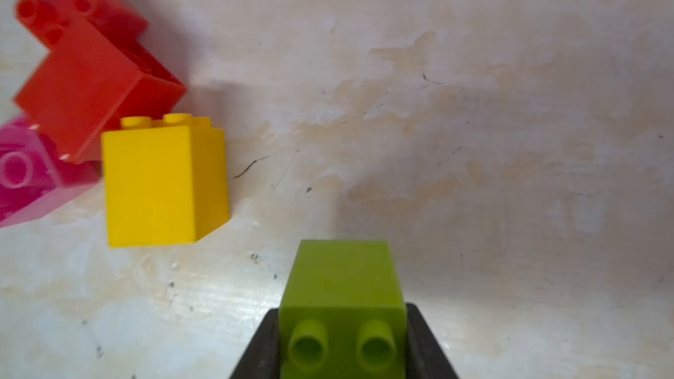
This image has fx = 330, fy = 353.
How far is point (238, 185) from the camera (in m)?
0.146
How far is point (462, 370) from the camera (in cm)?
14.0
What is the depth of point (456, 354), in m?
0.140
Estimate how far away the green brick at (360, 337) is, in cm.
8.2
